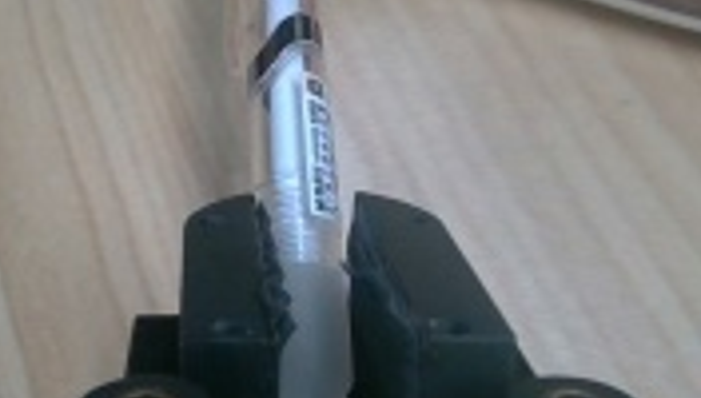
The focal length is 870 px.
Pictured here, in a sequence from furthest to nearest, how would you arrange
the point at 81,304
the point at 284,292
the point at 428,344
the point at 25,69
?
the point at 25,69 > the point at 81,304 > the point at 284,292 > the point at 428,344

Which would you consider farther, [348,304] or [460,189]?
[460,189]

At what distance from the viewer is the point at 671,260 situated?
0.498ft

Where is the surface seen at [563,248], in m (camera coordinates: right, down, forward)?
(0.035, 0.008, 0.151)

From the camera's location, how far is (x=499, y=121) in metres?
0.162

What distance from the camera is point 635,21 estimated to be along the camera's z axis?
6.88 inches

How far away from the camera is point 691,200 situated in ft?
0.517

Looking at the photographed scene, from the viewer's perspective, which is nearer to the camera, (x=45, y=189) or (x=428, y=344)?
(x=428, y=344)

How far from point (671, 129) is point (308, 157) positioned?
9.0 centimetres

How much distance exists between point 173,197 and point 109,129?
0.74 inches

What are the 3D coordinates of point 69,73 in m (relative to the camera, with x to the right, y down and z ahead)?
(-0.053, -0.024, 0.159)

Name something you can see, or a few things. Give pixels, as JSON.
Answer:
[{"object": "clear plastic pen", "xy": [292, 77]}]

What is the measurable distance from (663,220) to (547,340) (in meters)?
0.031

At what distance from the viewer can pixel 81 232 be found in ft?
0.475

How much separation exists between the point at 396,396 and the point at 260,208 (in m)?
0.030

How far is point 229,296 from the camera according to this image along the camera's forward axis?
77 mm

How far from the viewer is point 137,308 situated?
0.139 meters

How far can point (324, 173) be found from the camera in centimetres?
9.9
